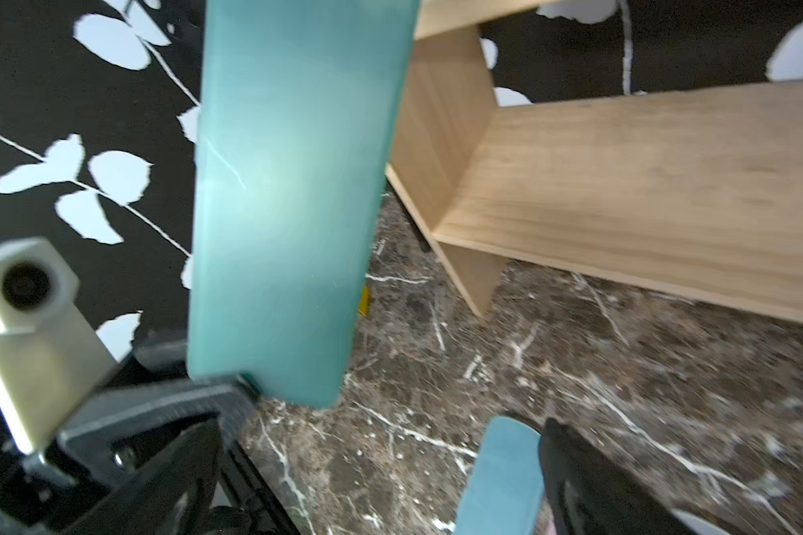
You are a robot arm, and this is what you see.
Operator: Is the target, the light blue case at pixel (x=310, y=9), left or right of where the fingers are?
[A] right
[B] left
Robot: B
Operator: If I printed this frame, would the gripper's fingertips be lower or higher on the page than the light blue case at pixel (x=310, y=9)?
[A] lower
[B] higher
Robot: A
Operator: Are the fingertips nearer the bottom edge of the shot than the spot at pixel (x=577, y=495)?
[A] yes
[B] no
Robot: B
